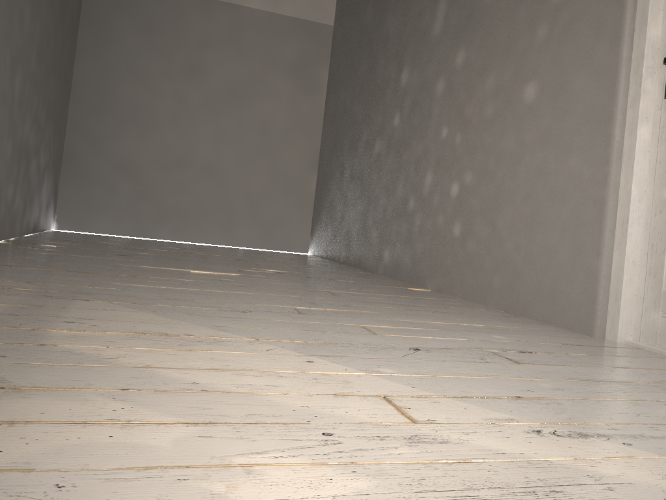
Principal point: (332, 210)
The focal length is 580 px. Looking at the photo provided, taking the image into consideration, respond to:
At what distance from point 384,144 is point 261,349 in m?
3.41

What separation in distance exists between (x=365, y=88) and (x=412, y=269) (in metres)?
2.06

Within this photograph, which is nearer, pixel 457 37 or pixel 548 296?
pixel 548 296

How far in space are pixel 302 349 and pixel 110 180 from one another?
4948 millimetres

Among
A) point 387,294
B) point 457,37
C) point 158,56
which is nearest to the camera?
point 387,294

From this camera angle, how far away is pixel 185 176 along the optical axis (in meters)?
6.11

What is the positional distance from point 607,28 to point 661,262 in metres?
0.99

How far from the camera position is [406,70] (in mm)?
4423

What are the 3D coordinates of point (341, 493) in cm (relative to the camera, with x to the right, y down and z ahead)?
(1, 35, 70)

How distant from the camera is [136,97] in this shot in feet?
19.5

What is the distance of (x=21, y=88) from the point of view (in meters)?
3.78

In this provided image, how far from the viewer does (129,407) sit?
925mm

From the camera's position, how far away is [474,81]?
11.2 ft

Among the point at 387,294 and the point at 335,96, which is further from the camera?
the point at 335,96

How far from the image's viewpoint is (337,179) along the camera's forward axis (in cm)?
576

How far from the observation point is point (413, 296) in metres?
3.12

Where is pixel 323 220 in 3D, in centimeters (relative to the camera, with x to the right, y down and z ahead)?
(-10, 10, 607)

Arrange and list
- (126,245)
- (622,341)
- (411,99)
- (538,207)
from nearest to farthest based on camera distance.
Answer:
(622,341), (538,207), (411,99), (126,245)

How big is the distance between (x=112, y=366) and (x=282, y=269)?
2790 mm

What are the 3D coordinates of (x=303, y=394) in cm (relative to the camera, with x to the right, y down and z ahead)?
(-6, 35, 110)

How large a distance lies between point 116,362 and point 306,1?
5.96 metres

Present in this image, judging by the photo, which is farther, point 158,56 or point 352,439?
point 158,56

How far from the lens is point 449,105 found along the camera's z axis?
3.69m
